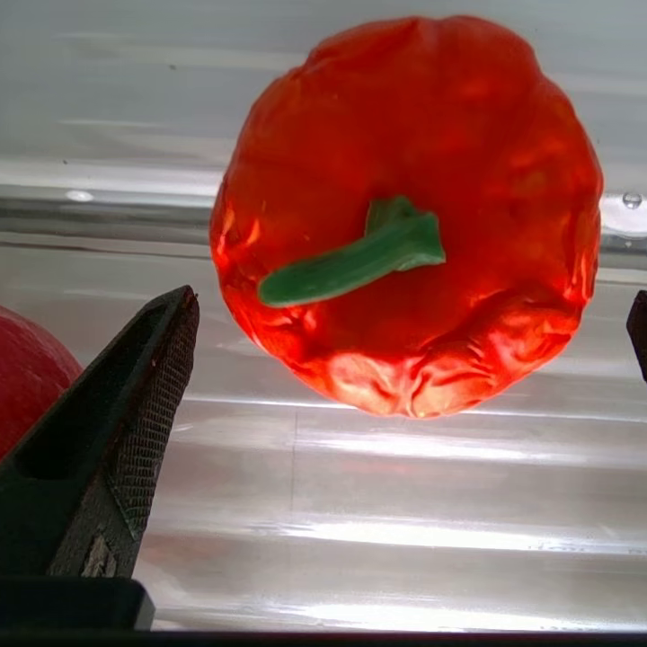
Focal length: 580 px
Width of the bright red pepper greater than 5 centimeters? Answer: Yes
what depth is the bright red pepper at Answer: 9 centimeters
